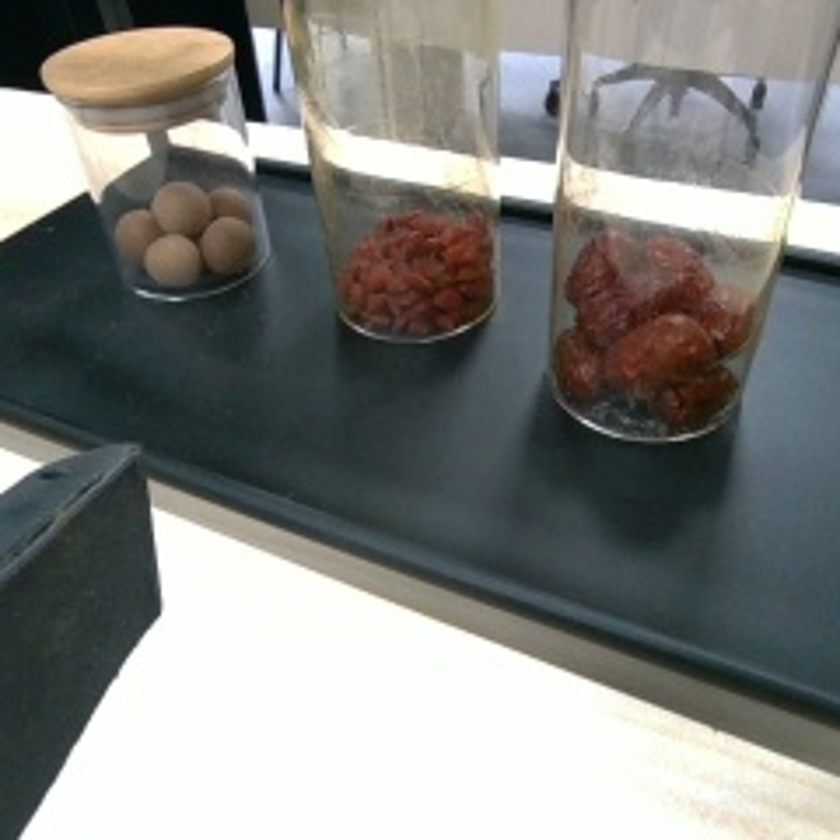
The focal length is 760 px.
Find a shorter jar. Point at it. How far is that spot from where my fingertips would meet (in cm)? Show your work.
Where the fingertips would meet: pixel (496, 464), depth ≈ 11.2 cm
Shorter jar: pixel (141, 82), depth ≈ 25.2 cm
Ahead = object depth - fingertip depth = 25.2 - 11.2 = 14.0 cm
Right of the fingertips ≈ -10.7 cm
Down from the fingertips ≈ -11.9 cm
Distance = √(ahead² + right² + down²) = √(14.0² + (-10.7)² + (-11.9)²) = 21.3 cm
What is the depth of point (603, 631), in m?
0.184
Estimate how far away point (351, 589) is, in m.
0.213
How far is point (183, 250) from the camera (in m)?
0.296
